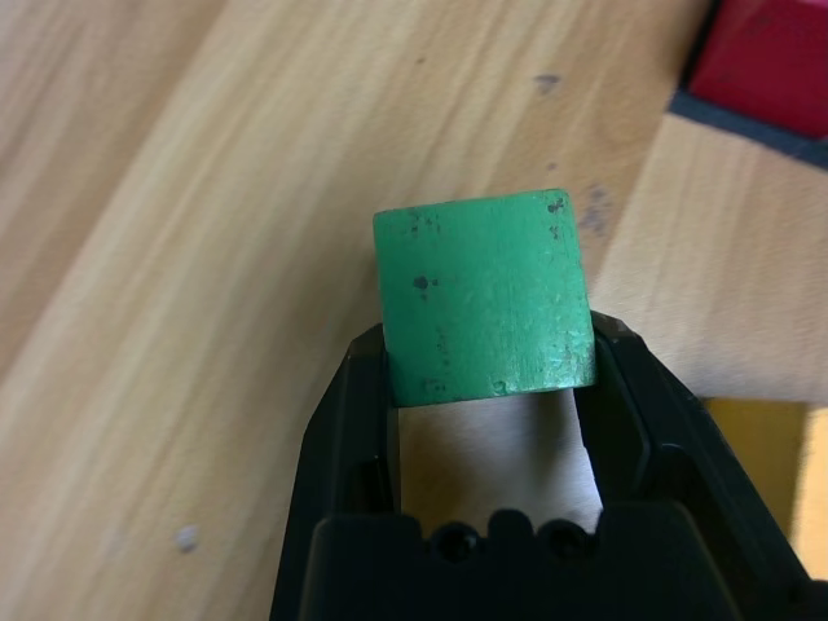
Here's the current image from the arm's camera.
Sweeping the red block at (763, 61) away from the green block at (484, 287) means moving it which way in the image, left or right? right
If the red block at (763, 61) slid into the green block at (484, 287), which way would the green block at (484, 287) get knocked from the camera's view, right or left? left
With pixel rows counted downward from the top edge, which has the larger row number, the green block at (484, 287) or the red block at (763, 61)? the green block
